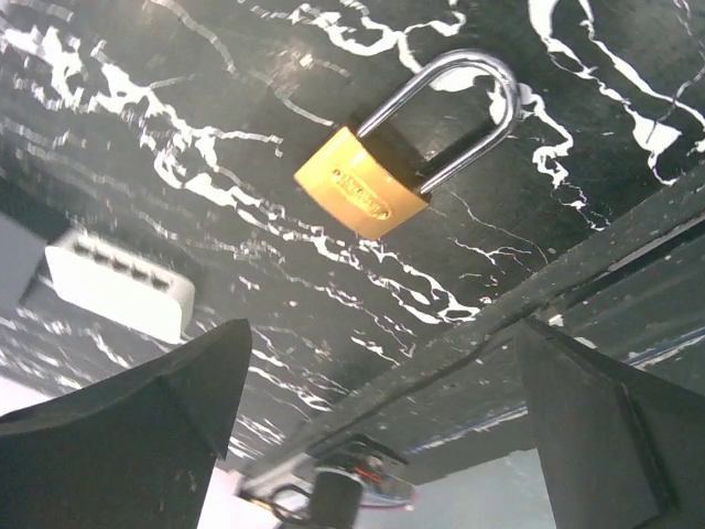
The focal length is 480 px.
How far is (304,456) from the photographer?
0.600 m

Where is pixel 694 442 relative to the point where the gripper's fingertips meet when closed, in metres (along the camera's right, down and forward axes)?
(0.043, 0.005, -0.088)

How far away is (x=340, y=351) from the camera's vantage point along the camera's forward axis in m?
0.388

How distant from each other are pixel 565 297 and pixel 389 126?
0.485 feet

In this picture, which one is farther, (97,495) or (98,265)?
(98,265)

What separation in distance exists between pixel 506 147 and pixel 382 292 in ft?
0.445

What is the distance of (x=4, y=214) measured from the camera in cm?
33.6

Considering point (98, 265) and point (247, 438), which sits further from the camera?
point (247, 438)

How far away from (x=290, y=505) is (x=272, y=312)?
0.555m

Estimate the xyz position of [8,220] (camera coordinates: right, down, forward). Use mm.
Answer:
(-231, -29, 337)

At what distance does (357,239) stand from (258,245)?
0.072 meters

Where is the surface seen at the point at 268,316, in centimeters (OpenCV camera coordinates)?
(-6.5, 4.1, 38.2)

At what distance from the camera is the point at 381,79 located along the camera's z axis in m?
0.211

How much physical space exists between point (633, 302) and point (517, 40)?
16.7 centimetres

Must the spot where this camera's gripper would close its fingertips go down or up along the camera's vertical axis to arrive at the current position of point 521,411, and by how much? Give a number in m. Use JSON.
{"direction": "down", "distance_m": 0.100}

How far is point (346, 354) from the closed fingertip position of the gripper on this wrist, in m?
0.247

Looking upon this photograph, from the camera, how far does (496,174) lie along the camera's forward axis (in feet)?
0.745

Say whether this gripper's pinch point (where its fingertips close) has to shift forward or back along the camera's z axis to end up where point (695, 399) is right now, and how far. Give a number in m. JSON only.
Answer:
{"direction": "back", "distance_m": 0.071}

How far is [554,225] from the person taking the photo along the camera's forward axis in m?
0.238

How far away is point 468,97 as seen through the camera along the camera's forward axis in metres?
0.204

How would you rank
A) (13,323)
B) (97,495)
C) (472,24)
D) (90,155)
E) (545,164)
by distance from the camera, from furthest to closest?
(13,323)
(90,155)
(545,164)
(472,24)
(97,495)

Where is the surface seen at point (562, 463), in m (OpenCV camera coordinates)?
(0.050, 0.047, 0.109)

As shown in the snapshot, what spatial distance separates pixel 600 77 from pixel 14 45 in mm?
285

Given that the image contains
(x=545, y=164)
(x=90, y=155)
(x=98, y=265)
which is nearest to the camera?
(x=545, y=164)

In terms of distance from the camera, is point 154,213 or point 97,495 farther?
point 154,213

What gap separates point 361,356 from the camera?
1.264 ft

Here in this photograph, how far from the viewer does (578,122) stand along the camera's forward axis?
197 millimetres
